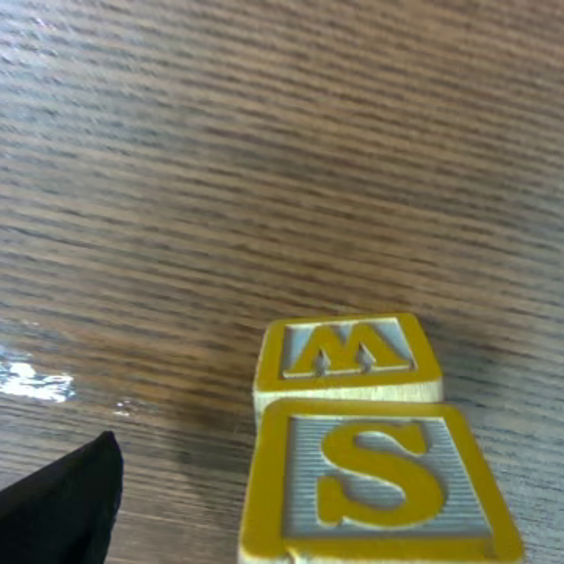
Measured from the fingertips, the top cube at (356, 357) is 2.2 cm away.
